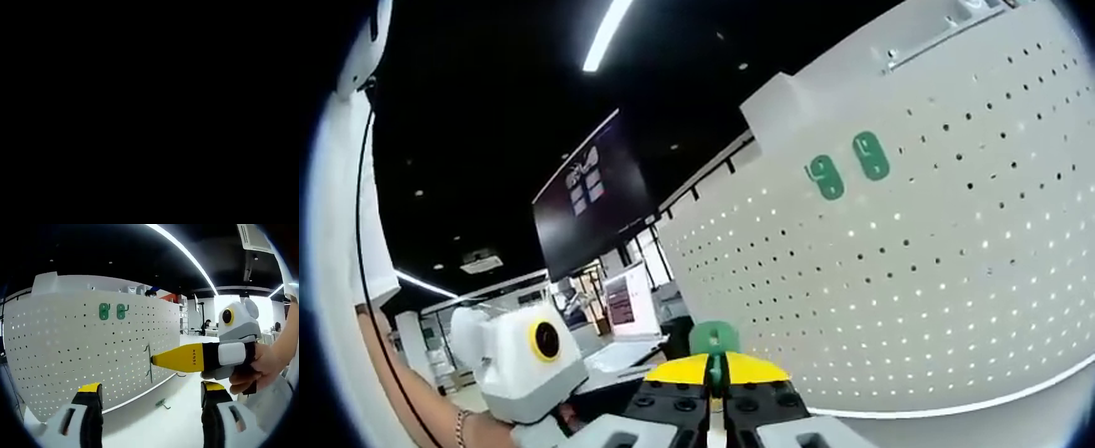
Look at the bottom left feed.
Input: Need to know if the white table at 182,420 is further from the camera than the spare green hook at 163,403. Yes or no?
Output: no
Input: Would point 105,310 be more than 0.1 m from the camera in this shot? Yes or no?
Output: yes
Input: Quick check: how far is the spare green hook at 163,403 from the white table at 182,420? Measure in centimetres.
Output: 10.2 cm
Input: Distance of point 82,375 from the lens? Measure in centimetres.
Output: 19.6 cm
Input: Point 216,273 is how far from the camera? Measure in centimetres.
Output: 255.4 cm
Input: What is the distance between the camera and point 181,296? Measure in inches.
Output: 171.8 in
